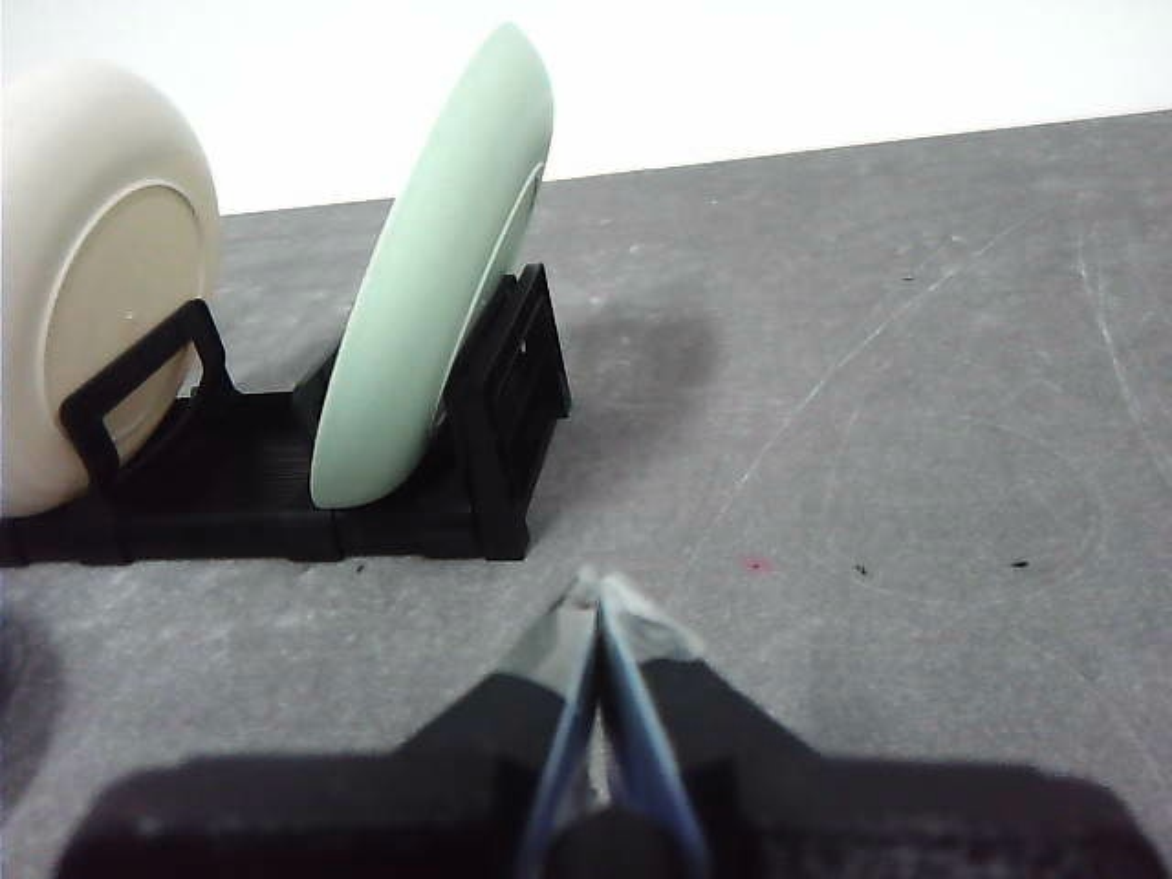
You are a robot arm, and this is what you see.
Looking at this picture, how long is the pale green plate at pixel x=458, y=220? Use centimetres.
~17.5 centimetres.
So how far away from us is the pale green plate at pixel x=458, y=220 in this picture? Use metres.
~0.245 metres.
